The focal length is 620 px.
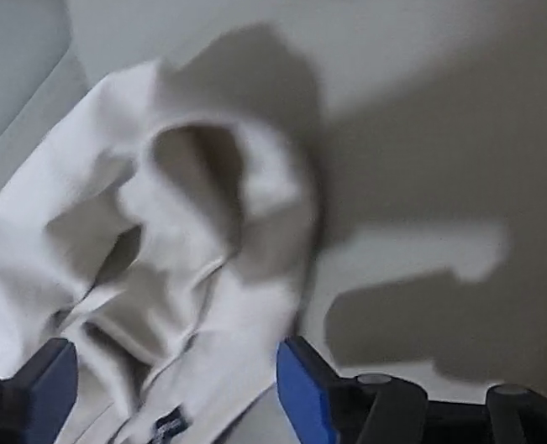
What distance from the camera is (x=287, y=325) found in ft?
0.60

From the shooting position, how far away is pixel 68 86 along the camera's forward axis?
1.646 feet

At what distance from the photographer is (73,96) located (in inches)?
19.14

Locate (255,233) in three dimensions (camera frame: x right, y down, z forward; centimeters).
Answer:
(-0.5, 0.3, 18.1)

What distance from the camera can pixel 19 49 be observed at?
535 mm

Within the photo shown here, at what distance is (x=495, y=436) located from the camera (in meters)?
0.08

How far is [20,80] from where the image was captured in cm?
54.8

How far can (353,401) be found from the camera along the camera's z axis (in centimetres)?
10.1

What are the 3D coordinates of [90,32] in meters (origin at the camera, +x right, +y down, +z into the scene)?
(-0.130, -0.137, 0.424)

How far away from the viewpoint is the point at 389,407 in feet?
0.29

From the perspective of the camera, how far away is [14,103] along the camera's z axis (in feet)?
1.83
